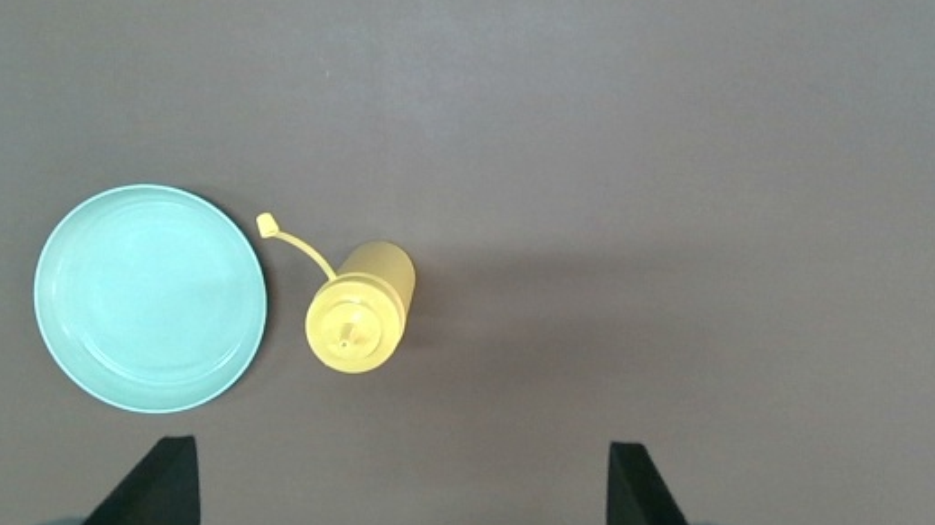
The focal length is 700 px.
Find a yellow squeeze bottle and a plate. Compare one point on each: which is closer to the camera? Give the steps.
Yellow squeeze bottle: pixel (356, 318), depth: about 44.3 cm
Plate: pixel (148, 282), depth: about 60.4 cm
Comparison: 44.3 < 60.4
Answer: yellow squeeze bottle
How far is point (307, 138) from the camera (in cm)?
60.0
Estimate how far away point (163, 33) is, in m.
0.592
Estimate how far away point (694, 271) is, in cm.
61.0
